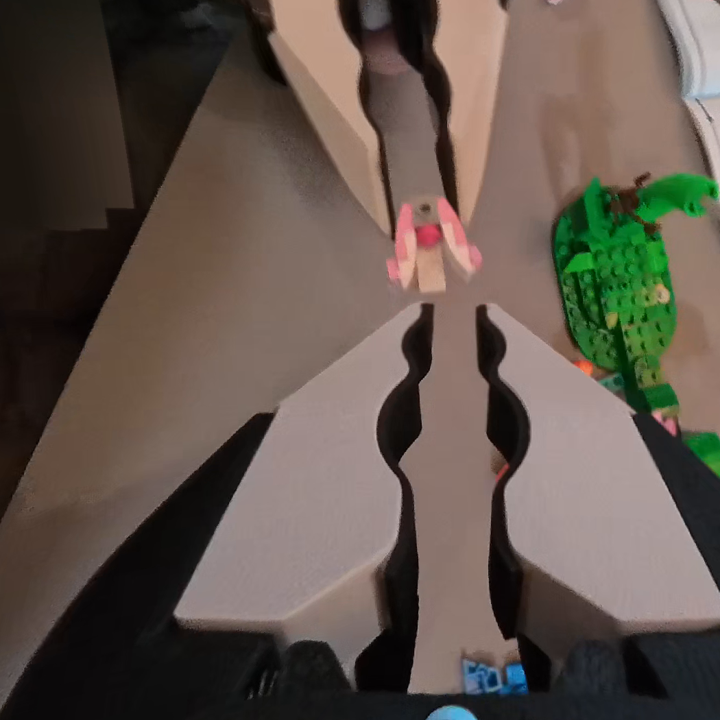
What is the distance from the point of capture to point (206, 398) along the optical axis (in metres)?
0.251

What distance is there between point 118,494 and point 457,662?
163 mm

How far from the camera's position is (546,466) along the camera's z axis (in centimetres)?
8.1

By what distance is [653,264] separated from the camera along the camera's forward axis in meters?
0.262

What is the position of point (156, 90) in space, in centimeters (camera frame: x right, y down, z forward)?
(-11.2, -15.6, 34.6)

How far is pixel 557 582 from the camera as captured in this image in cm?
6.5

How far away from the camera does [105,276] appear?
38.5cm

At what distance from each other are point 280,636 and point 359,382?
0.049 metres

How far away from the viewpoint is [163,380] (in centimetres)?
25.1

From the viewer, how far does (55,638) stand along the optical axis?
0.070 meters

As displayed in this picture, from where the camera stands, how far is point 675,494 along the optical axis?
0.073 m

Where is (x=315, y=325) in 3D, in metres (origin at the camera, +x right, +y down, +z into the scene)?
(-0.017, -0.015, 0.257)

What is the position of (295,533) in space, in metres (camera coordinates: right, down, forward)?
(-0.008, 0.023, 0.077)

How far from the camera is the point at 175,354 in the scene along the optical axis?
0.826 feet
